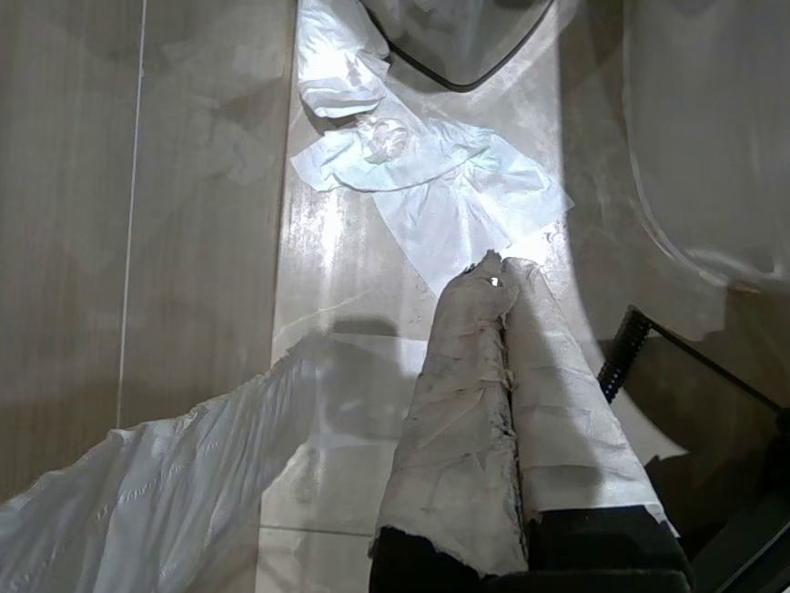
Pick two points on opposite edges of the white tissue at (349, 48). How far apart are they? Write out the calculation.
Real span ~ 8.7 cm
Edge pixels: (296, 48), (388, 48)
Apparent span = 388 - 296 = 92 px
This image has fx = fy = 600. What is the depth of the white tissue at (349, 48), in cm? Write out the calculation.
Distance from the camera = focal length * real span / apparent span = 600 * 8.7 / 92 = 56.7 cm
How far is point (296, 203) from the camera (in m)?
0.589
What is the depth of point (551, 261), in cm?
60.3
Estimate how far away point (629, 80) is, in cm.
59.5
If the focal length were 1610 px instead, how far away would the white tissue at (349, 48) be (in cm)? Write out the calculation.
Distance from the camera = focal length * real span / apparent span = 1610 * 8.7 / 92 = 152.2 cm
